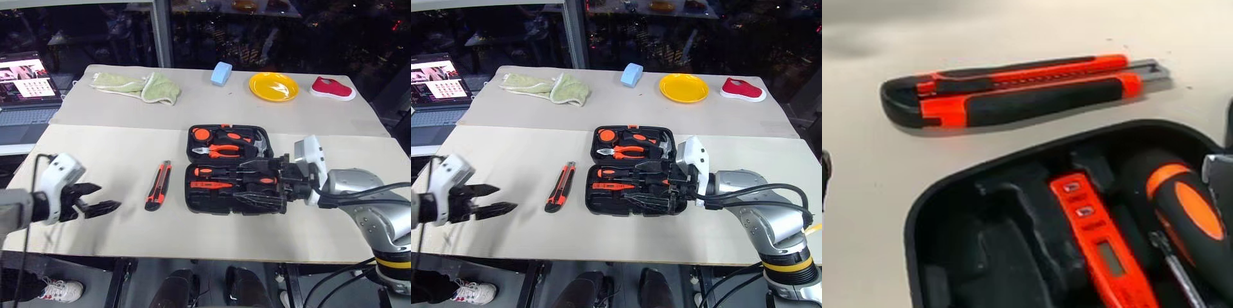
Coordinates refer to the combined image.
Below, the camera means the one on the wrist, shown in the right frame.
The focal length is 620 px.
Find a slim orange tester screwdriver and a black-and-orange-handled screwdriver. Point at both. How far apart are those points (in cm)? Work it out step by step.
Slim orange tester screwdriver: at (1100, 263), depth ≈ 23.2 cm
Black-and-orange-handled screwdriver: at (1193, 240), depth ≈ 23.6 cm
Offset across the image ≈ 3.7 cm
Depth offset = 23.6 − 23.2 = 0.4 cm
Total distance = √(offset across the image² + depth offset²) = √(3.7² + 0.4²) = 3.7 cm
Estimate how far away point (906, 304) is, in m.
0.251
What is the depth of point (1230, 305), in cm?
22.0
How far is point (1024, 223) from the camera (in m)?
0.257
